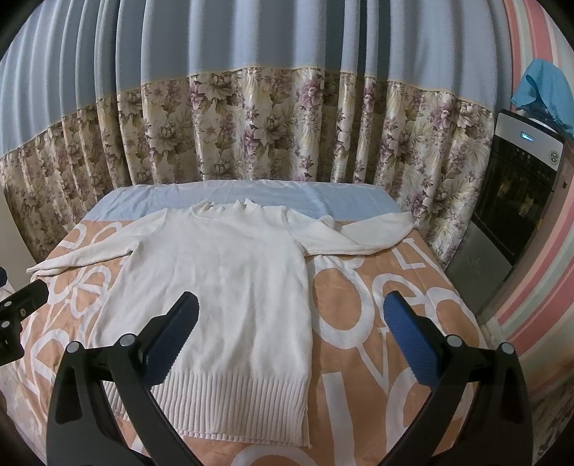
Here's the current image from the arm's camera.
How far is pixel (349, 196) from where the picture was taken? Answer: About 26.3 in.
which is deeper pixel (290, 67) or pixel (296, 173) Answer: That's pixel (296, 173).
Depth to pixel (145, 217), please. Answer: Looks like 20.8 in.
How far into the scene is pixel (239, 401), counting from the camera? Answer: Maybe 8.4 in.
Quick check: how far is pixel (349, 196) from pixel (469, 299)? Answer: I'd say 33.5 in.
